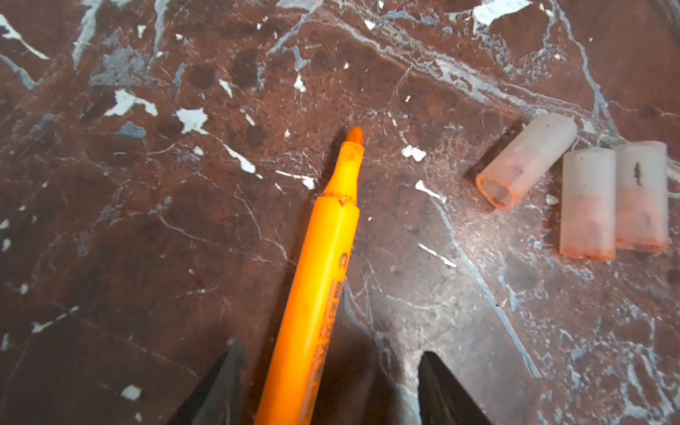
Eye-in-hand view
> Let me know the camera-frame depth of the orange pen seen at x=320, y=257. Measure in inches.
approx. 4.0in
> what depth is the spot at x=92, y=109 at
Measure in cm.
approx. 11.0cm
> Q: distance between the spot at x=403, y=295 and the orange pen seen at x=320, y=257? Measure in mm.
approx. 34mm
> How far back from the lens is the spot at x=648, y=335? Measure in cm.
approx. 12.7cm
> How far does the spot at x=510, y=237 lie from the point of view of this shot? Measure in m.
approx. 0.125m
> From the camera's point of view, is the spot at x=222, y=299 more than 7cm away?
yes
